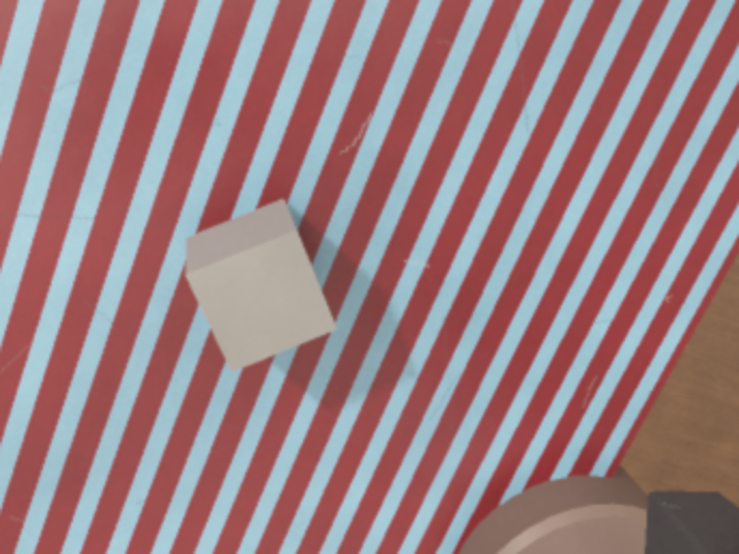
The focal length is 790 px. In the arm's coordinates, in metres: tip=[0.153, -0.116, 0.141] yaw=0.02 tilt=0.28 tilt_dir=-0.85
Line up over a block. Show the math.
Block: at (256, 286)
Going straight down, the gripper lands at: (195, 212)
Offset right in the image ~ 0.015 m
Offset up in the image ~ -0.012 m
Image right, in the arm's axes = (cos(yaw), sin(yaw)) = (cos(0.02), sin(0.02)) = (1.000, 0.020)
Image up, in the arm's axes = (-sin(yaw), cos(yaw)) = (-0.020, 1.000)
Move = offset right * image right + offset up * image up = 0.015 * (1.000, 0.020) + (-0.012) * (-0.020, 1.000) = (0.015, -0.012) m
New position = tip + move = (0.153, -0.116) + (0.015, -0.012) = (0.168, -0.128) m
Length of the move = sqrt(0.015**2 + (-0.012)**2) = 0.019 m
Lined up before the move (within 0.02 m)? 0.019 < 0.02, so yes
